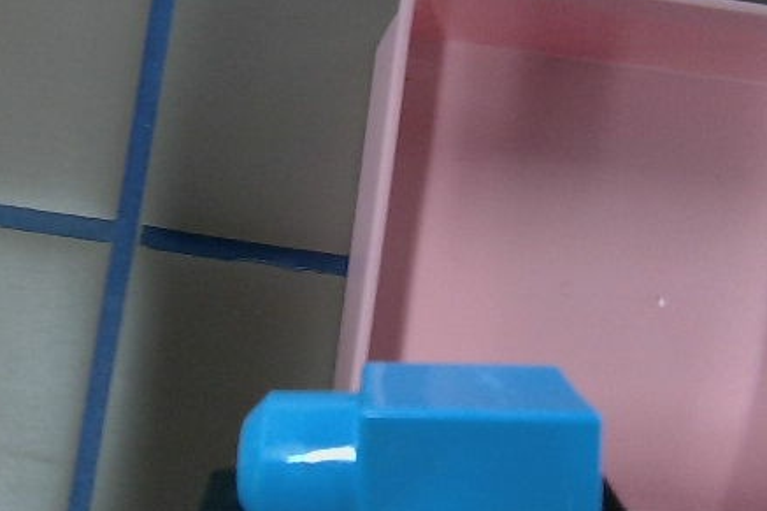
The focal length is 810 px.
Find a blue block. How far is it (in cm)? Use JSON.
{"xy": [451, 473], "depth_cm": 12.6}
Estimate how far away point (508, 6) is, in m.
0.310
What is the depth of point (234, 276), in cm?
37.4
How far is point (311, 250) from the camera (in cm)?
37.7
